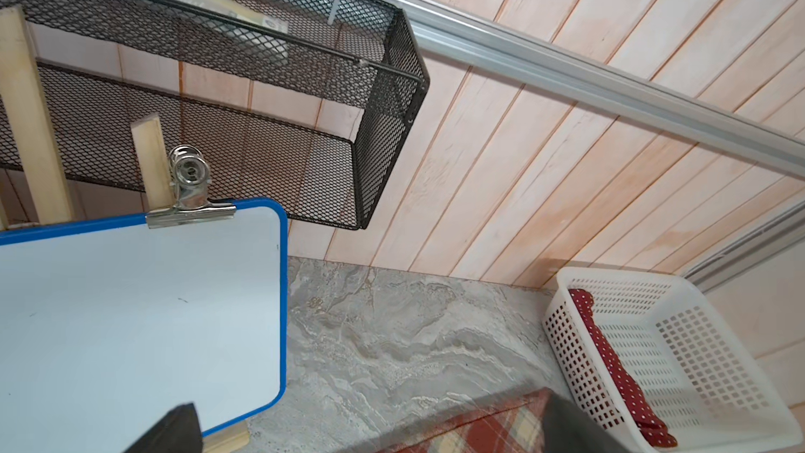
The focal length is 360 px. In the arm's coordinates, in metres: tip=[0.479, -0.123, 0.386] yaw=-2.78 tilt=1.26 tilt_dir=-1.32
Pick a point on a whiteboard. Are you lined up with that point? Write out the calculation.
Whiteboard: at (58, 329)
Spot straight below the gripper: below the image
Offset right in the image: about -0.149 m
Offset up in the image: about 0.076 m
Image right, in the arm's axes = (cos(yaw), sin(yaw)) = (cos(-2.78), sin(-2.78)) = (-0.935, -0.354)
Image up, in the arm's axes = (-sin(yaw), cos(yaw)) = (0.354, -0.935)
Move = offset right * image right + offset up * image up = -0.149 * (-0.935, -0.354) + 0.076 * (0.354, -0.935) = (0.166, -0.018) m
Goal = tip + move = (0.479, -0.123) + (0.166, -0.018) = (0.645, -0.141) m
Length of the move = sqrt(0.166^2 + (-0.018)^2) = 0.167 m
Lined up (within 0.02 m)? 0.167 >= 0.02, so no
